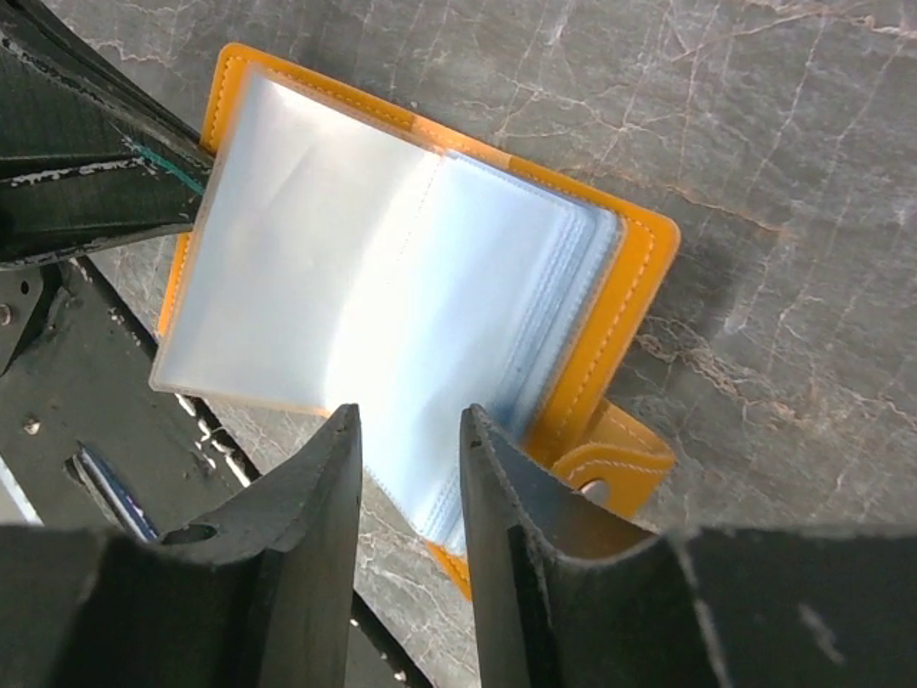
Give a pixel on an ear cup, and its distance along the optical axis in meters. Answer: I can't find the ear cup in this picture.
